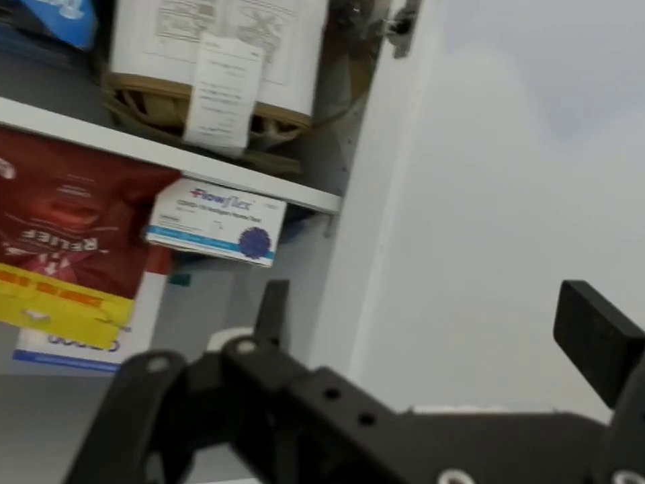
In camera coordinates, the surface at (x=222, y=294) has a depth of 69.1 centimeters.
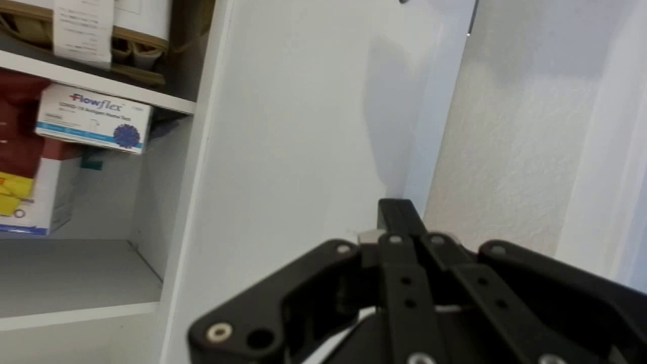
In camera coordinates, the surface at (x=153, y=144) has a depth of 63.3 centimeters.
